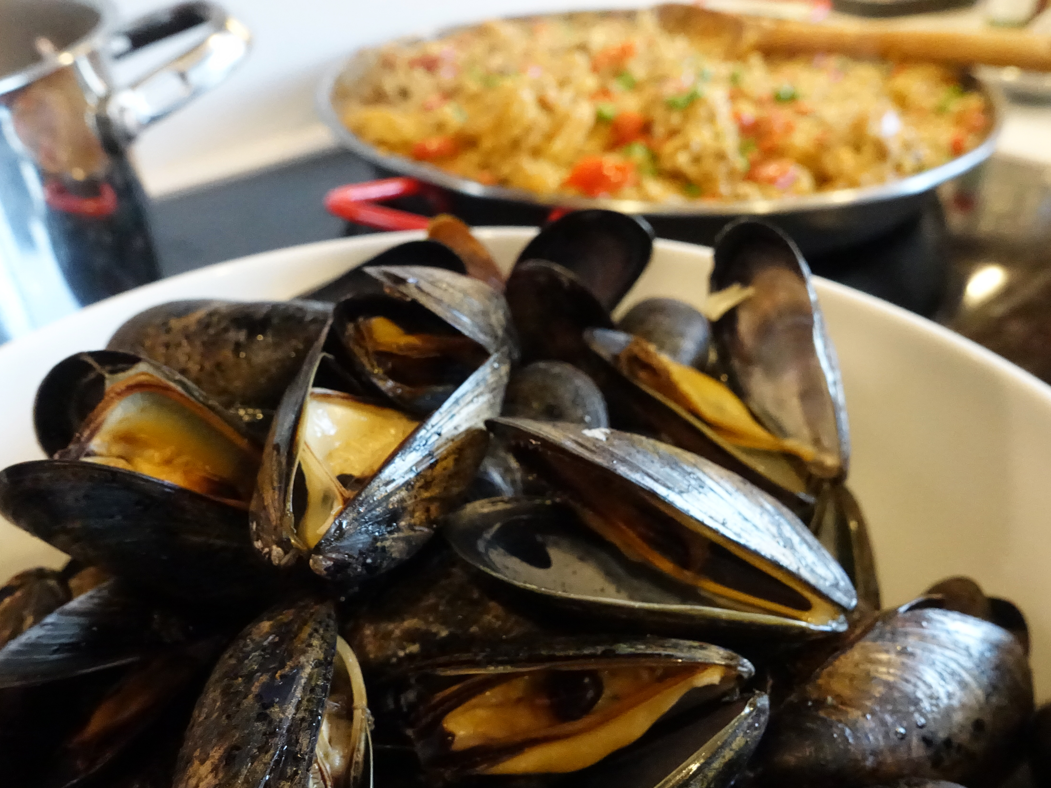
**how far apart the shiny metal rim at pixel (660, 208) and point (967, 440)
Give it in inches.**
7 in

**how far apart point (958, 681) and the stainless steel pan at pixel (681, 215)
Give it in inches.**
9 in

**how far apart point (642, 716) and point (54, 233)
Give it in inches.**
10 in

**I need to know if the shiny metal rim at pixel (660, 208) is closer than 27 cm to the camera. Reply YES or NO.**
NO

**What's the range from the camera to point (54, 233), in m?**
0.33 m

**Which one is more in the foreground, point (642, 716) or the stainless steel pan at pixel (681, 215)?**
Point (642, 716)

